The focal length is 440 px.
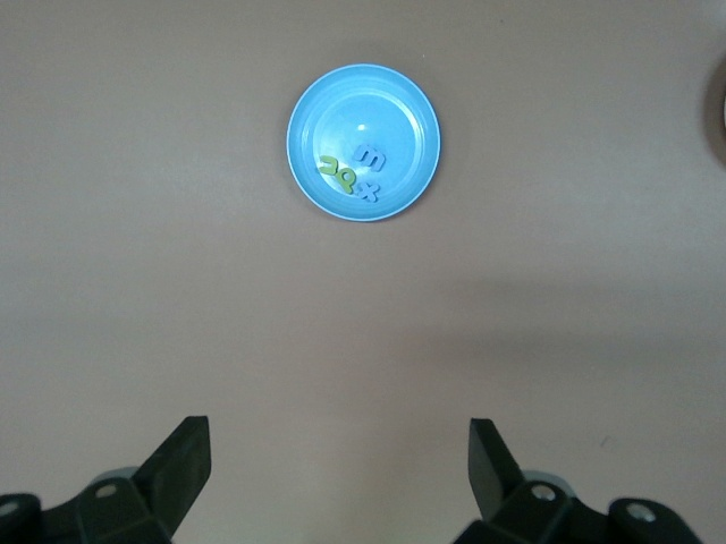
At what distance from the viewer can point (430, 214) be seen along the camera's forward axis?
1.970ft

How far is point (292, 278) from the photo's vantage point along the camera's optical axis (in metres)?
0.61

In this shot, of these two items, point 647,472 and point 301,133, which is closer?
point 301,133

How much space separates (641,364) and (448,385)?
276 mm

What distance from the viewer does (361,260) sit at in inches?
24.00

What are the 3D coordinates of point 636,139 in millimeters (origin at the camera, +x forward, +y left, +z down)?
(583, -362, -184)

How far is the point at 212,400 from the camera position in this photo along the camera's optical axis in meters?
0.64

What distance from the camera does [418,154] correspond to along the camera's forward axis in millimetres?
582

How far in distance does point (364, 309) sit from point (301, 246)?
12.5 centimetres

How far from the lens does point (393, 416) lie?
63.5cm

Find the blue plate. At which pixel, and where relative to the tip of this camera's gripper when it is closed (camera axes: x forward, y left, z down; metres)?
[363,141], offset (0.422, -0.006, -0.244)

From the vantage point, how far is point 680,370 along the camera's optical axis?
62.0 cm

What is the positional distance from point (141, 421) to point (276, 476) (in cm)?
21.5

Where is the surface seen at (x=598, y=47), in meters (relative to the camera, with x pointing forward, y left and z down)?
(0.570, -0.303, -0.301)

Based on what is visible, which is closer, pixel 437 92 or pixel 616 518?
pixel 616 518

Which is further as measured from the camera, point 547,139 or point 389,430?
point 389,430

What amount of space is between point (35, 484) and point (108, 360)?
0.752 feet

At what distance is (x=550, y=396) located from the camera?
62.7cm
